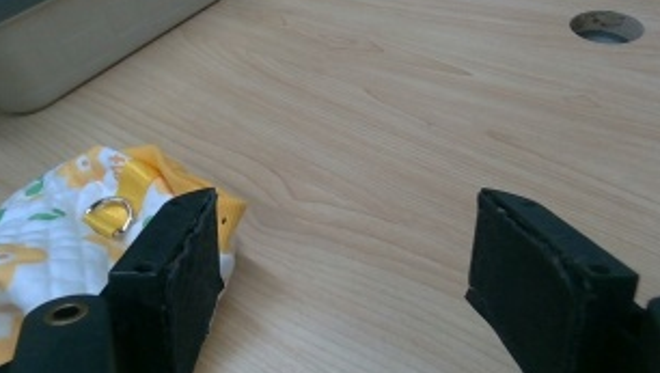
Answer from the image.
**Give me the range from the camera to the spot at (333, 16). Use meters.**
0.417 metres, roughly.

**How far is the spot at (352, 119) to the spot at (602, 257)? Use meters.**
Roughly 0.251 metres in a straight line.

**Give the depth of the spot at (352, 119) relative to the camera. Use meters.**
Roughly 0.317 metres.

